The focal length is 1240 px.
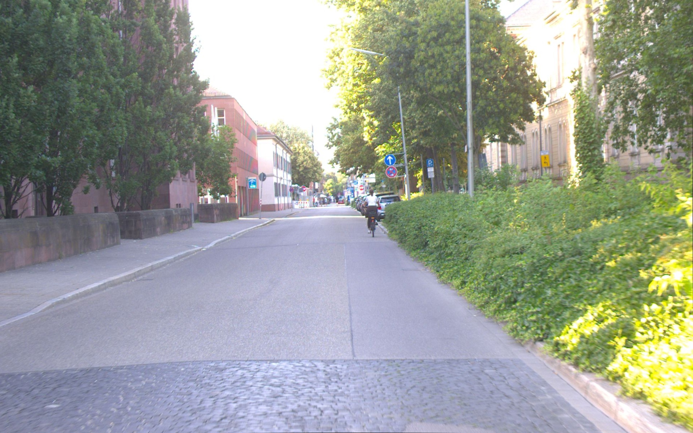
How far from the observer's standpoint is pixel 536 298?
43.7ft

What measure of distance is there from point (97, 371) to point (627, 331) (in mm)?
5116

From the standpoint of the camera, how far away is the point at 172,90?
52131 millimetres

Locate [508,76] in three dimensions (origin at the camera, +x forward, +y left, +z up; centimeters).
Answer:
(4395, -582, 479)

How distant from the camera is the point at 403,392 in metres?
10.3

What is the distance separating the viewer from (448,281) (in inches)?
893

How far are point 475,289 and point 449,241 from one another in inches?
226

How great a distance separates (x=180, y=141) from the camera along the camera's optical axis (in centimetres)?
5052

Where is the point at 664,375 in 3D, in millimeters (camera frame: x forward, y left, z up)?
(8458, -2188, -1112)

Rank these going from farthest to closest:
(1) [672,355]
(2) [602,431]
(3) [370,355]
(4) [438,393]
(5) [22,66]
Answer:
(5) [22,66], (3) [370,355], (4) [438,393], (1) [672,355], (2) [602,431]

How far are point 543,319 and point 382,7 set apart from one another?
67.7 meters

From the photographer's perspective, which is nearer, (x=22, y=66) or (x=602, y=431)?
(x=602, y=431)

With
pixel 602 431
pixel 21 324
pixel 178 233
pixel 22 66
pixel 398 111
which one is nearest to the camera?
pixel 602 431

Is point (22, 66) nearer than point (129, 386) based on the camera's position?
No

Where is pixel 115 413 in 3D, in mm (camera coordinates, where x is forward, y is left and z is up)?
(9560, 1770, -1547)

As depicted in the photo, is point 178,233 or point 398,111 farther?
point 398,111

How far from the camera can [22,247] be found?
27.2 meters

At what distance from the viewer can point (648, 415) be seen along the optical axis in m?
8.23

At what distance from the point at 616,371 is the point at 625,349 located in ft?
0.83

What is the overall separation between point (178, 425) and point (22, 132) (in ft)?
60.8

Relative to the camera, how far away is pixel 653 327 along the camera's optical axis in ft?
32.4

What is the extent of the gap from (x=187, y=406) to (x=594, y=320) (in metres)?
3.64

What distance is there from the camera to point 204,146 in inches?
2204
